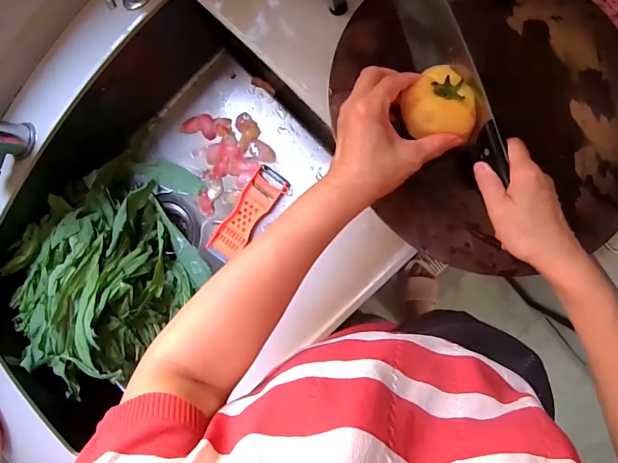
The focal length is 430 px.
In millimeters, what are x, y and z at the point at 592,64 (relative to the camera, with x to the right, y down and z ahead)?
(306, -199, 379)

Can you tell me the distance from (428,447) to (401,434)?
0.062 feet

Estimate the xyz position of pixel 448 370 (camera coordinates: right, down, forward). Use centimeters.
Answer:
(11.0, 11.1, 31.7)

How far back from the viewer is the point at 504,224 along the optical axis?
0.313m

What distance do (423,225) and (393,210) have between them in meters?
0.034

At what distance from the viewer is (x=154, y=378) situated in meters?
0.280

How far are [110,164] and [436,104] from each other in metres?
0.605

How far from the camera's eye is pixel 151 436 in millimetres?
213

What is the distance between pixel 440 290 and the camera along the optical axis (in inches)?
47.67

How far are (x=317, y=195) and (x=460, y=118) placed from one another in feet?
0.463

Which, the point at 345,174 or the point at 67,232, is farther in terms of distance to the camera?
the point at 67,232

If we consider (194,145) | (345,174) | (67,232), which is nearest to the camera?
(345,174)

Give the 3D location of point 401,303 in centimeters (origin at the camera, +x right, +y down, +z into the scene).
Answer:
(26.4, 20.4, 119.1)

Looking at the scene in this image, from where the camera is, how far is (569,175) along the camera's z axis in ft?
1.267

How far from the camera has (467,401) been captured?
0.917ft

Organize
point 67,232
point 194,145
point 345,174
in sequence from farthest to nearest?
point 194,145 → point 67,232 → point 345,174

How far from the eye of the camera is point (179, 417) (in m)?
0.241

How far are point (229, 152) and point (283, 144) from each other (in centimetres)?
9.3

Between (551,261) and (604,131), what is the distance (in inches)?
8.34

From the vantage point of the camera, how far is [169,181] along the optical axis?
72.2 centimetres

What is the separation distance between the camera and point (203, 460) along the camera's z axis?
20.9 cm
